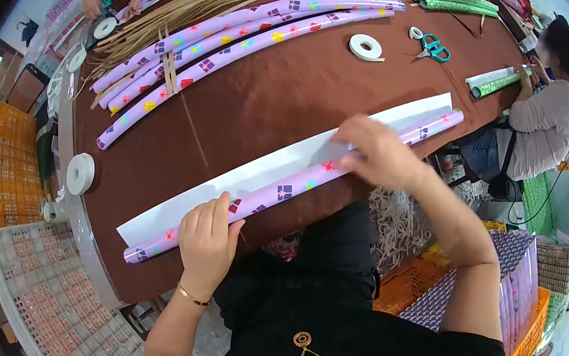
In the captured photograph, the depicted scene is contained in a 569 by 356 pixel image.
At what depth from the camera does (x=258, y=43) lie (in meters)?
0.332

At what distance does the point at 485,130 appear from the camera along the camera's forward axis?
516 mm

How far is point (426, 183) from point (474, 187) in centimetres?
142.6

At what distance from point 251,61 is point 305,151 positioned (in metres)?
0.195

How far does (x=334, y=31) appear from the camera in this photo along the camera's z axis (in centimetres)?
36.3

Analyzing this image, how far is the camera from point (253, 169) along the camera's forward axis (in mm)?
325

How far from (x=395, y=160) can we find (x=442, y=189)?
85 millimetres

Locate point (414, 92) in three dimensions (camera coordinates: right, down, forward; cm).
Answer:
(25.5, -17.6, 35.6)

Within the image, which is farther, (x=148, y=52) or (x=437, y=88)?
(x=437, y=88)

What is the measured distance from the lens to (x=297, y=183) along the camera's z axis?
30.0 cm

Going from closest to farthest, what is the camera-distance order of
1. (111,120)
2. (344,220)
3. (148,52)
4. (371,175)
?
(371,175) → (148,52) → (111,120) → (344,220)

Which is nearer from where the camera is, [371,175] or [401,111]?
[371,175]

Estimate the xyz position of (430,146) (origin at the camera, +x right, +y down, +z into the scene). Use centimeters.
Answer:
(27.3, -6.4, 34.3)

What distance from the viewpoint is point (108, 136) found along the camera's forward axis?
0.304 metres

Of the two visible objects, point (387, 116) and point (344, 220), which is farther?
point (344, 220)

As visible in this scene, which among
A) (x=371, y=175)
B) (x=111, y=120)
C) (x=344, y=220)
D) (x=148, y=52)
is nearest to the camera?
(x=371, y=175)

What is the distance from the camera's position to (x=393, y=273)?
104.0 centimetres

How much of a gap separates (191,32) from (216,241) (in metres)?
0.353

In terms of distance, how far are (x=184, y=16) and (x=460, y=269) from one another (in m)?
0.716

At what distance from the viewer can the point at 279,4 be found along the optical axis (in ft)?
1.014

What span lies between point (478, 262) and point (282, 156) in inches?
13.80

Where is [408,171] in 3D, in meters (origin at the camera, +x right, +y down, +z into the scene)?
(0.160, -0.011, 0.250)

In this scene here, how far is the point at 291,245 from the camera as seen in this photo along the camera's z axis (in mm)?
563
